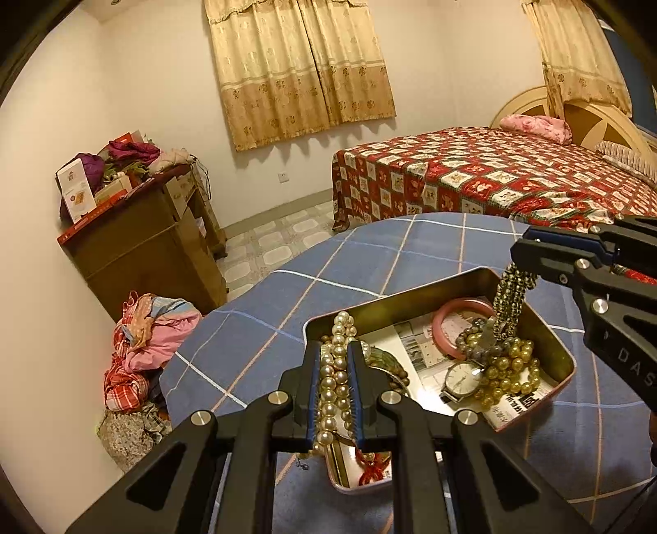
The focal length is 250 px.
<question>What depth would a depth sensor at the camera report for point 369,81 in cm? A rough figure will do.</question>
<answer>171 centimetres.</answer>
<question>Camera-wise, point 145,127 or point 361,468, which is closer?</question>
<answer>Point 361,468.</answer>
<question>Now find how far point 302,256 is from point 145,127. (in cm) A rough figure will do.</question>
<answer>209 centimetres.</answer>
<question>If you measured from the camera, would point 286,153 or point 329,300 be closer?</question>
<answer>Point 329,300.</answer>
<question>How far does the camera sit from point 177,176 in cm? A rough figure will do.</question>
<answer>107 centimetres.</answer>
